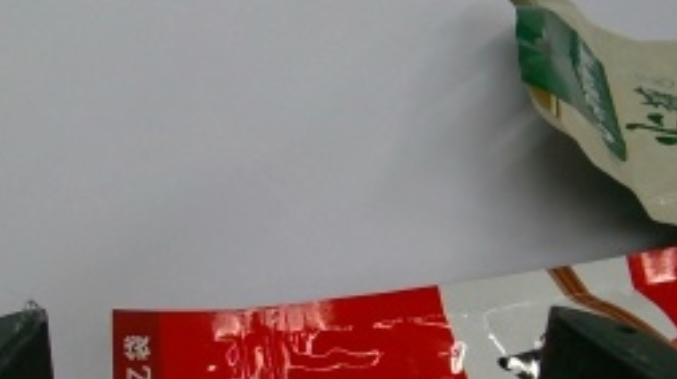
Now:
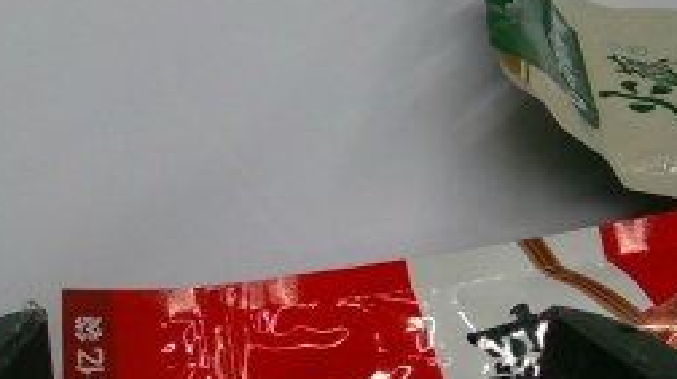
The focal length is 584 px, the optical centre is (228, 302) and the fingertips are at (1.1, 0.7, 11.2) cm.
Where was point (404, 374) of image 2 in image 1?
out of view
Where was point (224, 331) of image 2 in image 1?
[264, 353]
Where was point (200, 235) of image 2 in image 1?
[238, 258]
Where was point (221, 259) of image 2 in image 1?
[258, 281]
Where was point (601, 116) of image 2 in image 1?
[628, 148]
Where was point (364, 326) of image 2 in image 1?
[397, 349]
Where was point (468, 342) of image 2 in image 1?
[499, 366]
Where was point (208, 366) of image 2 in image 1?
out of view
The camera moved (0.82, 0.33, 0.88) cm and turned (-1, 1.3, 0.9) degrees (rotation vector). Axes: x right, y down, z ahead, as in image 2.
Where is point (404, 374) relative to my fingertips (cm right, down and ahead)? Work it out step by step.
In image 1: out of view, so can't triangulate
Depth by eye ≈ 16.1 cm
Right of the camera = (x − centre x) × depth ÷ focal length = (404 − 228) × 16.1 ÷ 584 = 4.9 cm
Down from the camera = (y − centre y) × depth ÷ focal length = (374 − 302) × 16.1 ÷ 584 = 2.0 cm
From the fingertips = (right, down, depth) − fingertips = (4.9, 2.0, 16.1) − (1.1, 0.7, 11.2) = (3.8, 1.3, 4.9) cm
Between the fingers? no
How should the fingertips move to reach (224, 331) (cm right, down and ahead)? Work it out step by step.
In image 1: (264, 353)
Lens distortion: small
Without the rotation = (264, 353) rotated by (1, -1.3, -0.9) degrees = (251, 342)
Parallax in x = 251 − 224 = 27 px
Pixels from centre = 251 − 228 = 23 px
Depth = (focal length × move right − pixels from centre × move ahead) ÷ parallax = (584 × 0.82 − 23 × 0.88) ÷ 27 = (478.88 − 20.24) ÷ 27 = 458.64 ÷ 27 = 17.0 cm
Right of the camera = (x − centre x) × depth ÷ focal length = (224 − 228) × 17.0 ÷ 584 = -0.1 cm
Down from the camera = (y − centre y) × depth ÷ focal length = (331 − 302) × 17.0 ÷ 584 = 0.8 cm
From the fingertips = (right, down, depth) − fingertips = (-0.1, 0.8, 17.0) − (1.1, 0.7, 11.2) = (-1.2, 0.1, 5.8) cm
Between the fingers? no
